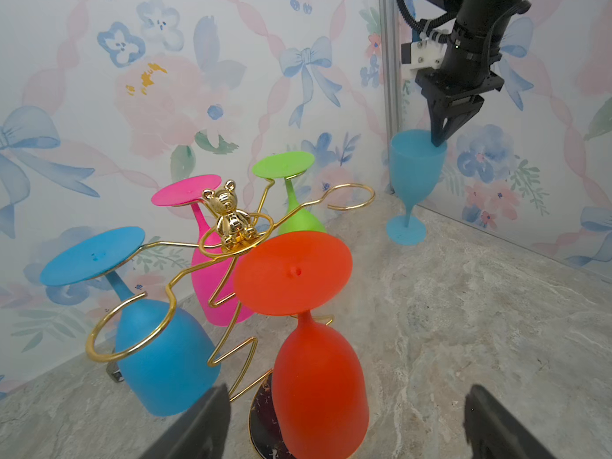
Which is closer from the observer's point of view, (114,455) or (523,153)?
(114,455)

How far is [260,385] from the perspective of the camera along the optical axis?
486 mm

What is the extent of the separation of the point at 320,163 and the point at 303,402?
65.1cm

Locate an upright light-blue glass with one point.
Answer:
(415, 166)

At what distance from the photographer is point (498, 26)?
0.944 ft

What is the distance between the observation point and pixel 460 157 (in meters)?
0.721

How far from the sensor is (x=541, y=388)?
1.199 ft

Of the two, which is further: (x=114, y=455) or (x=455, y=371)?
(x=114, y=455)

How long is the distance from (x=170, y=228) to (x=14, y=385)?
37.0cm

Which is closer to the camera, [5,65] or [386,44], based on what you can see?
[5,65]

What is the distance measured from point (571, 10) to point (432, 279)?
48.7 cm

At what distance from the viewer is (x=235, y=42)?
2.038ft

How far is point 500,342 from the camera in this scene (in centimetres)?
43.2

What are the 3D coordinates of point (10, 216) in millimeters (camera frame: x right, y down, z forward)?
(-470, -20, 554)

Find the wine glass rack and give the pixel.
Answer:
(232, 225)

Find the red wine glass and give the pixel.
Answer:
[319,373]

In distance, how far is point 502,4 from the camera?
0.272 m

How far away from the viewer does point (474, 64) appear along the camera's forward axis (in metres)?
0.319

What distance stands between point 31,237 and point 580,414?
869mm

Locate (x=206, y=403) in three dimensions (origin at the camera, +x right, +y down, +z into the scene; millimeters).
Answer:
(-27, 45, 87)
